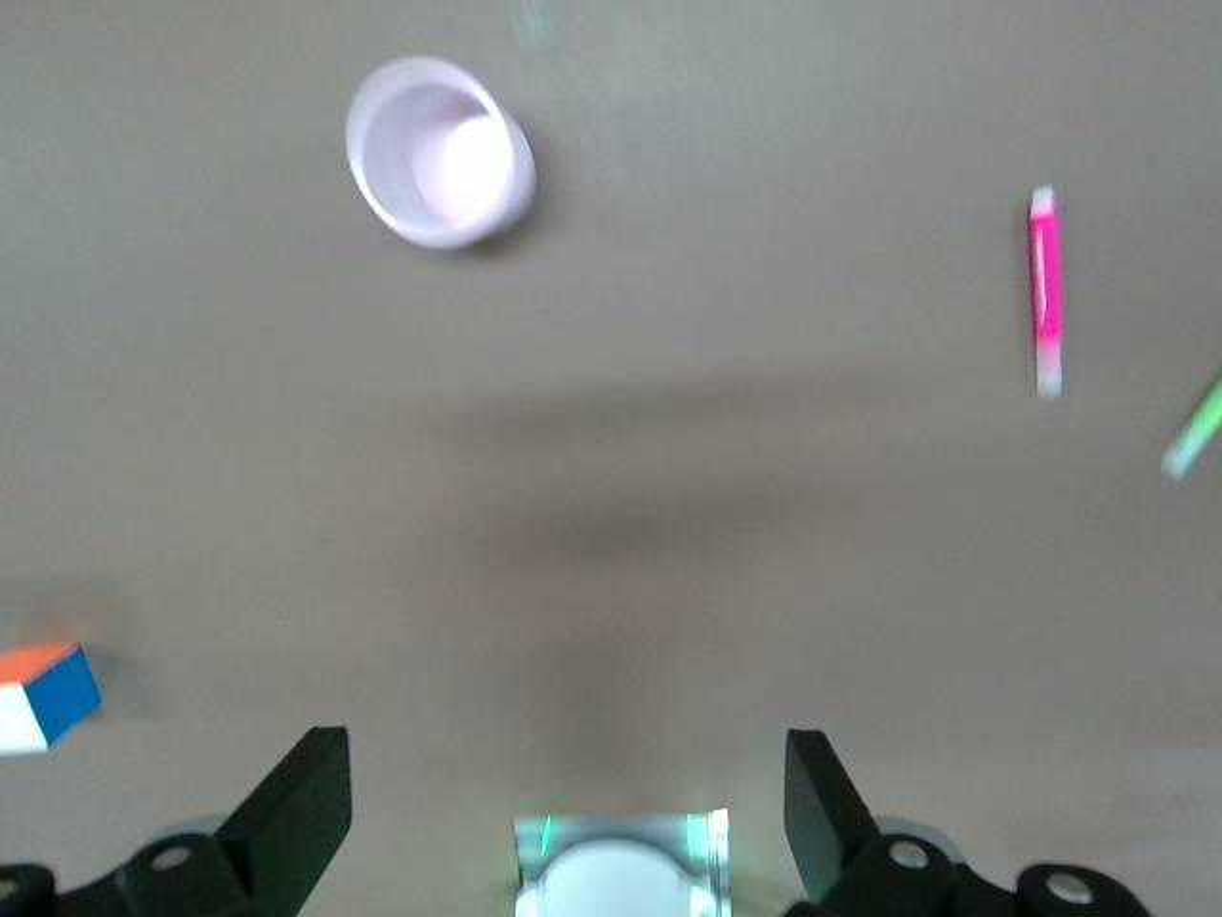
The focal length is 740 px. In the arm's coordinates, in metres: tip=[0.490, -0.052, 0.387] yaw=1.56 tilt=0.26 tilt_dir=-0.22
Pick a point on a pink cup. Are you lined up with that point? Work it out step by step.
Pink cup: at (440, 153)
Spot straight below the gripper: (630, 368)
Gap right in the picture ≈ -0.123 m
Gap up in the picture ≈ 0.146 m
Picture right, in the arm's axes = (cos(yaw), sin(yaw)) = (cos(1.56), sin(1.56)) = (0.011, 1.000)
Picture up, in the arm's axes = (-sin(yaw), cos(yaw)) = (-1.000, 0.011)
Move = gap right × picture right + gap up × picture up = -0.123 × (0.011, 1.000) + 0.146 × (-1.000, 0.011) = (-0.147, -0.121) m
Target = tip + move = (0.490, -0.052) + (-0.147, -0.121) = (0.343, -0.173) m
Length of the move = √((-0.147)² + (-0.121)²) = 0.190 m
Lined up (within 0.02 m)? 0.190 ≥ 0.02, so no
